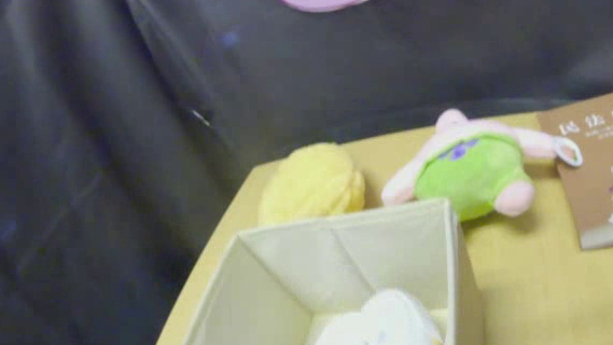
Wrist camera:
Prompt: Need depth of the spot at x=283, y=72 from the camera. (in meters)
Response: approximately 0.812 m

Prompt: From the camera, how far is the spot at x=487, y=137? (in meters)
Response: approximately 0.361 m

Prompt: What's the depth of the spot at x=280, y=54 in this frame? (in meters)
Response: approximately 0.785 m

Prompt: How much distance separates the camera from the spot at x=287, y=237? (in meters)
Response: approximately 0.295 m

